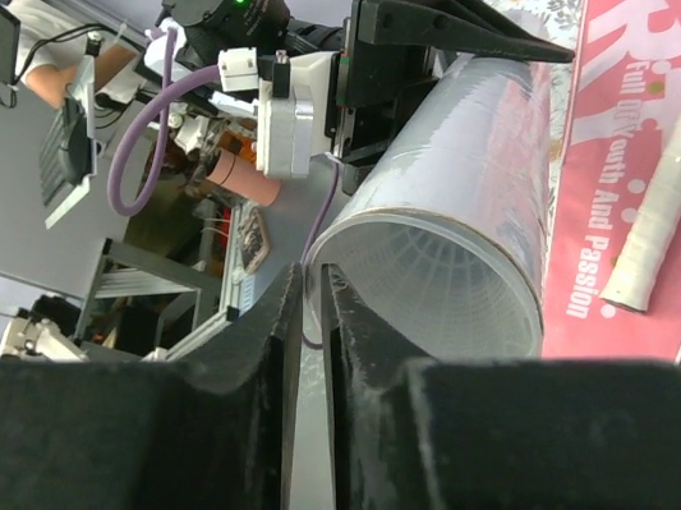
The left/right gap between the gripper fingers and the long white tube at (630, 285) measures 22.8 cm to the right.
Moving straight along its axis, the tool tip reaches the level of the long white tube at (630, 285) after 10.4 cm.
